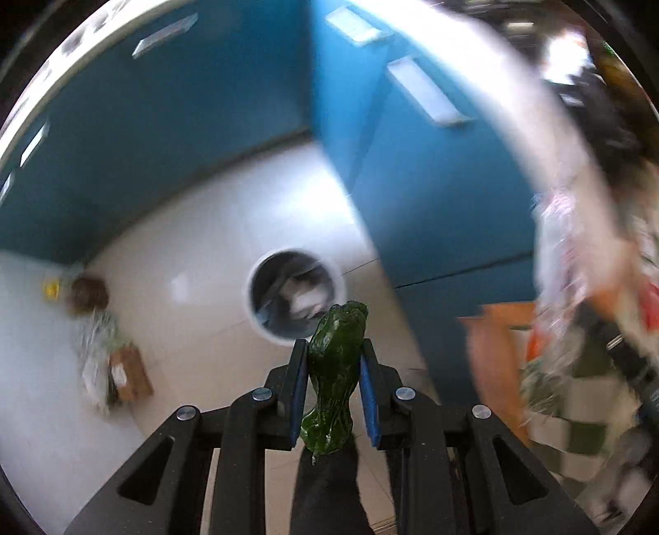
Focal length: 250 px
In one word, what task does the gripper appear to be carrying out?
Disposal
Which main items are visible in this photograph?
Green pepper, gripper, waste bin, cabinets, plastic bags
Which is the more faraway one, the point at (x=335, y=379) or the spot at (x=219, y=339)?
spot at (x=219, y=339)
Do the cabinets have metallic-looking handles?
Yes, they do.
